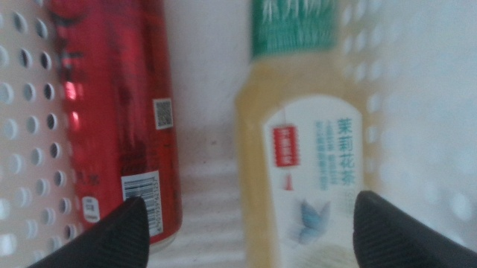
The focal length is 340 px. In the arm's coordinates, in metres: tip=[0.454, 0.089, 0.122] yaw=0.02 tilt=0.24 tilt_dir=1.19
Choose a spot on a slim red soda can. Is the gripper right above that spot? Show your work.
Slim red soda can: at (112, 39)
Going straight down, the gripper lands at: (230, 160)
Offset right in the image ~ -0.058 m
Offset up in the image ~ 0.072 m
Image right, in the arm's axes = (cos(yaw), sin(yaw)) = (cos(0.02), sin(0.02)) = (1.000, 0.020)
Image up, in the arm's axes = (-sin(yaw), cos(yaw)) = (-0.020, 1.000)
Move = offset right * image right + offset up * image up = -0.058 * (1.000, 0.020) + 0.072 * (-0.020, 1.000) = (-0.059, 0.071) m
Target = tip + move = (0.454, 0.089) + (-0.059, 0.071) = (0.395, 0.160) m
Length of the move = sqrt((-0.059)**2 + 0.071**2) = 0.092 m
Lined up (within 0.02 m)? 0.092 >= 0.02, so no
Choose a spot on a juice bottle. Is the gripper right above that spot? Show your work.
Juice bottle: at (300, 104)
Going straight down, the gripper lands at: (230, 160)
Offset right in the image ~ 0.033 m
Offset up in the image ~ 0.037 m
Image right, in the arm's axes = (cos(yaw), sin(yaw)) = (cos(0.02), sin(0.02)) = (1.000, 0.020)
Image up, in the arm's axes = (-sin(yaw), cos(yaw)) = (-0.020, 1.000)
Move = offset right * image right + offset up * image up = 0.033 * (1.000, 0.020) + 0.037 * (-0.020, 1.000) = (0.032, 0.038) m
Target = tip + move = (0.454, 0.089) + (0.032, 0.038) = (0.486, 0.127) m
Length of the move = sqrt(0.032**2 + 0.038**2) = 0.050 m
Lined up (within 0.02 m)? 0.050 >= 0.02, so no
